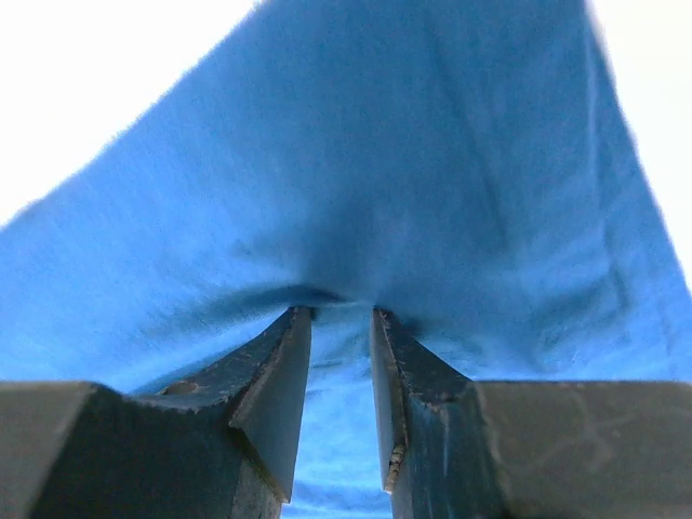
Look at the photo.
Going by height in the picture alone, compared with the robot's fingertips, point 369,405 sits lower.
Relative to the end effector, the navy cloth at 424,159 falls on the right.
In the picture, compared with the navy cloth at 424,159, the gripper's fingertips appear lower.
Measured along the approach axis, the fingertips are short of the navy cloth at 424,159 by 1 cm.
